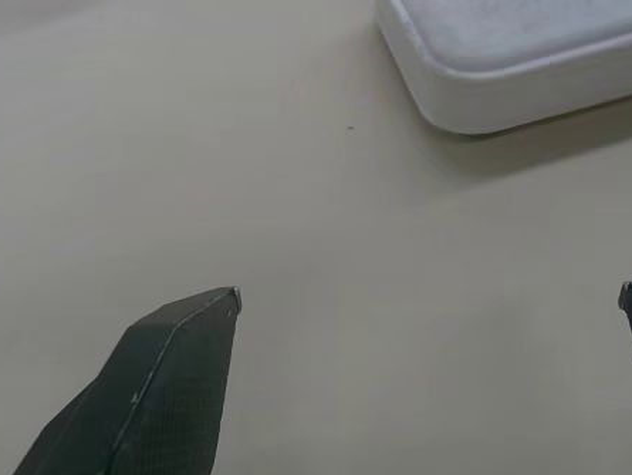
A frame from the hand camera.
Input: Please compute the straight-line distance between the spot at pixel 452,22 and the box near 581,12. Reply in plain English.
Output: The spot at pixel 452,22 and the box near 581,12 are 3.2 cm apart.
Input: What's the length of the vector from the spot at pixel 210,295 to the spot at pixel 334,36? Reply in plain English.
Output: The 3D distance between the spot at pixel 210,295 and the spot at pixel 334,36 comes to 12.3 cm.
Input: How far does the camera sit from the spot at pixel 452,22? Reply in plain English.
Output: The spot at pixel 452,22 sits 14.0 cm from the camera.
Input: Need depth of the box near 581,12 from the camera. Reply in plain English.
Output: The camera's distance to the box near 581,12 comes out to 13.4 cm.
Input: Is the spot at pixel 564,64 farther from the camera than the spot at pixel 210,295, or is it the other way around? Reply in plain English.
Output: Depth comparison of the spot at pixel 564,64 and the spot at pixel 210,295: the farther is the spot at pixel 564,64.
Input: Please report the distance between the lens and the spot at pixel 175,319. Reply in plain English.
Output: The distance between the lens and the spot at pixel 175,319 is 7.8 cm.
Input: depth of the spot at pixel 458,134
Reply in plain English.
Output: Looking through the camera, the spot at pixel 458,134 is about 16.0 cm away.
